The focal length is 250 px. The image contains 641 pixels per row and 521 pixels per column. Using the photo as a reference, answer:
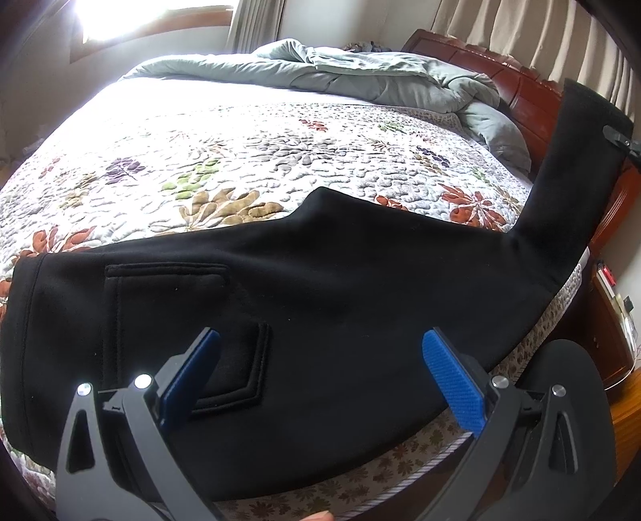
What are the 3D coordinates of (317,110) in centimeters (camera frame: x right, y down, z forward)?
(-1.3, -41.9, 58.5)

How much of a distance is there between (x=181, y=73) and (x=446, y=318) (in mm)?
1377

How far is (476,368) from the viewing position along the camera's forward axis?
72 mm

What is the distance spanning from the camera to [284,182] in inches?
11.43

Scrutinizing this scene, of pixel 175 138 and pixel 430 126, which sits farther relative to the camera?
pixel 430 126

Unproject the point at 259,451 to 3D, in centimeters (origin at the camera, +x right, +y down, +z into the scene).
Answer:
(-3.4, 10.2, 10.1)

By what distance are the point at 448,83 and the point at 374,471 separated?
1212mm

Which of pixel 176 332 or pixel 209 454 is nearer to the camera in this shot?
pixel 209 454

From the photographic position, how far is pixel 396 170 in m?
0.375

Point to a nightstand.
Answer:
(613, 320)

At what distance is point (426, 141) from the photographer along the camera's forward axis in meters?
0.556

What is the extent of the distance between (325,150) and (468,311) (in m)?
0.316

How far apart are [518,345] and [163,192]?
0.448 meters

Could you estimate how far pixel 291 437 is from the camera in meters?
0.111

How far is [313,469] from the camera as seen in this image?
10.0cm

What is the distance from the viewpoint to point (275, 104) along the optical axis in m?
0.575

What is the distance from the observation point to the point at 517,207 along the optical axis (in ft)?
1.411

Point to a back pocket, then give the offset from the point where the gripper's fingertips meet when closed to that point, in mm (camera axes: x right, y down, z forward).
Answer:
[168,304], offset (-94, -9, -3)

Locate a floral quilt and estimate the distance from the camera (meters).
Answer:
(240, 160), 0.309 meters

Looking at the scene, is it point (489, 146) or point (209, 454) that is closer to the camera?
point (209, 454)
